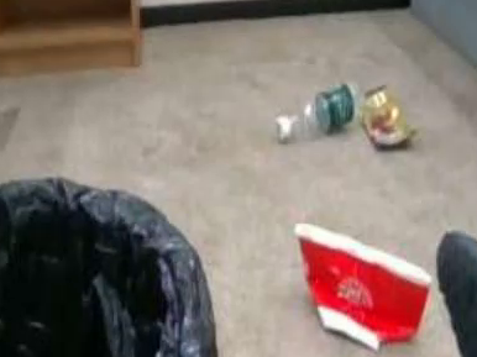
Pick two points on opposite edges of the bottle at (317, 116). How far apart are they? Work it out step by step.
Physical size ≈ 17.0 cm
Opposite edges: (276, 132), (360, 100)
Size in pixels = √((360 − 276)² + (132 − 100)²) = 90 px
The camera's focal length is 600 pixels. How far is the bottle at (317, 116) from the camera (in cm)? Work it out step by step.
Depth = focal length × physical size / size in pixels = 600 × 17.0 / 90 = 113.3 cm
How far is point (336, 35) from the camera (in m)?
1.669
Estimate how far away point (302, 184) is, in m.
1.036
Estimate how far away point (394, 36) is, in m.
1.642
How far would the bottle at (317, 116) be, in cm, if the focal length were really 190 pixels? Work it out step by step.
Depth = focal length × physical size / size in pixels = 190 × 17.0 / 90 = 35.9 cm
